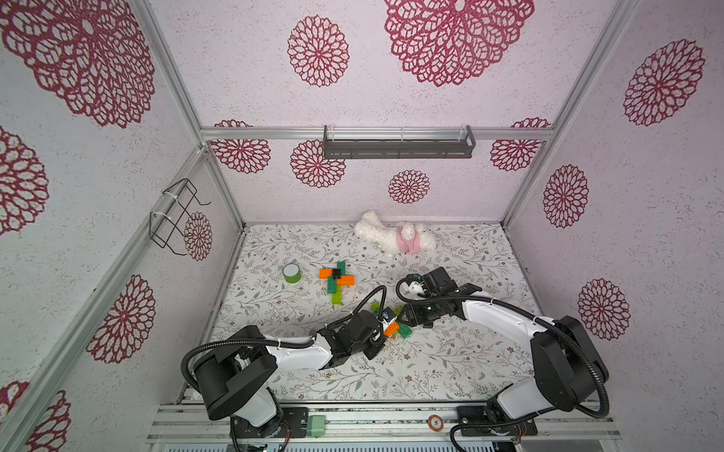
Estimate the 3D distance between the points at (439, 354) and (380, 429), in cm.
27.9
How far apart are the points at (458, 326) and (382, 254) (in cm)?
38.8
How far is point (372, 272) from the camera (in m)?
1.077
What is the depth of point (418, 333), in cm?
92.2
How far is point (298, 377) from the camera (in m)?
0.836
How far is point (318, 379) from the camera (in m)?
0.832
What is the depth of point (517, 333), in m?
0.515
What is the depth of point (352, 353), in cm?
70.3
